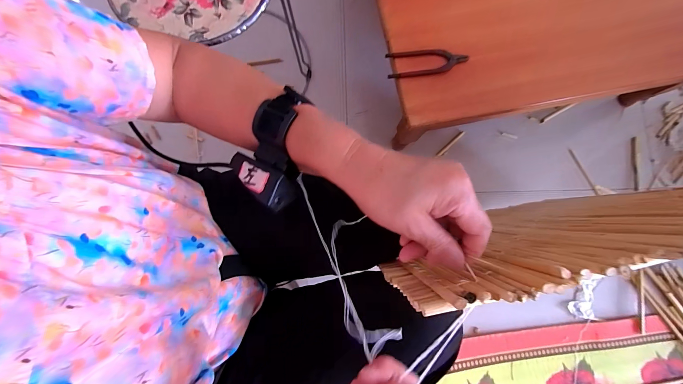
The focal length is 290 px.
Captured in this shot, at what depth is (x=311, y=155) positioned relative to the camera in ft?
0.766

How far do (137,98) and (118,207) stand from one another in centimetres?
9.2

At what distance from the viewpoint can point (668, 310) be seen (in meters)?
0.693

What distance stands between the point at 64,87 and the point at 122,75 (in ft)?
0.131

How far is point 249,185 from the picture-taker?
0.257 m

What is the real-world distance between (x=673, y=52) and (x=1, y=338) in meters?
0.952

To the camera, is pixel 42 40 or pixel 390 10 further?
pixel 390 10

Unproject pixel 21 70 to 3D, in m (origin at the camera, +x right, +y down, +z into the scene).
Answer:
(-0.190, -0.072, 0.175)

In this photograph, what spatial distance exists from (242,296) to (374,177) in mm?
248

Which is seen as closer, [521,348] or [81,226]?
[81,226]

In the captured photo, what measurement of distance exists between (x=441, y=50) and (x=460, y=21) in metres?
0.083

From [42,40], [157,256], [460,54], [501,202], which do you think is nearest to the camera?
[42,40]

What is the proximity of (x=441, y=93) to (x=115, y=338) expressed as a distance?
555mm

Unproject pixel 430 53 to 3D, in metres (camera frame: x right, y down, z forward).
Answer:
(0.167, -0.259, 0.552)

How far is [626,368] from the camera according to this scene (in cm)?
67.6

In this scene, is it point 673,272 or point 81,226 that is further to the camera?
point 673,272

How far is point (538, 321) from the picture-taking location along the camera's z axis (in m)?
0.697

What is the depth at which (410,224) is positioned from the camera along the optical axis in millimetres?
212

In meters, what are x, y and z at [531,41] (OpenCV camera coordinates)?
(0.365, -0.288, 0.564)

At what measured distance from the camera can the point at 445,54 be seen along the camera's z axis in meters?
0.548

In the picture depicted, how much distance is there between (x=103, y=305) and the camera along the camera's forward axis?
7.24 inches

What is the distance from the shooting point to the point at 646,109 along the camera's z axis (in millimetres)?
785

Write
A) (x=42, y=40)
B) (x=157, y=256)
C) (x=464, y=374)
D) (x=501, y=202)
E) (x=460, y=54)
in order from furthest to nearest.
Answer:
(x=501, y=202), (x=464, y=374), (x=460, y=54), (x=157, y=256), (x=42, y=40)
